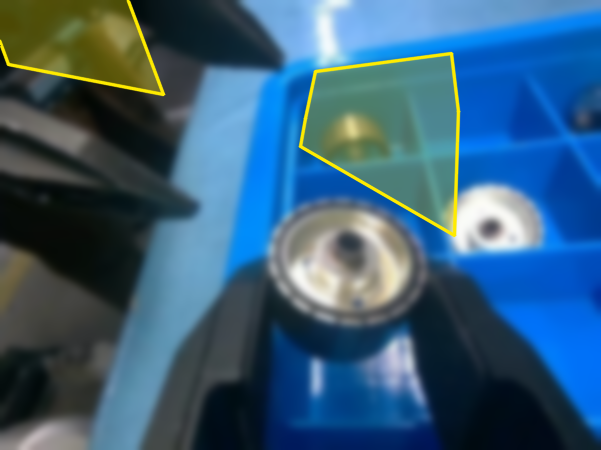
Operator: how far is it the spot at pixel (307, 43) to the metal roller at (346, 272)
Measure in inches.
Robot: Looks like 11.8 inches.
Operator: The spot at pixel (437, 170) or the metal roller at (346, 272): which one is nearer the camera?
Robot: The metal roller at (346, 272) is in front.
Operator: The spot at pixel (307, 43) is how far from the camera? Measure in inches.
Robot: 13.0 inches.
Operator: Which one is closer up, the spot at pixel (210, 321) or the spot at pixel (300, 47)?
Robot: The spot at pixel (210, 321) is closer to the camera.
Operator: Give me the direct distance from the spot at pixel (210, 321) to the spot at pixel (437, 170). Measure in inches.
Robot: Around 5.3 inches.
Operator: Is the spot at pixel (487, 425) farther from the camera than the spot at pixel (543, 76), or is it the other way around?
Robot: The spot at pixel (543, 76) is further away.
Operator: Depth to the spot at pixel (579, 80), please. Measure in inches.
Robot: It's roughly 7.0 inches from the lens.
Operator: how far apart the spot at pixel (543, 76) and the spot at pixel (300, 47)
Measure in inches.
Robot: 8.2 inches or so.
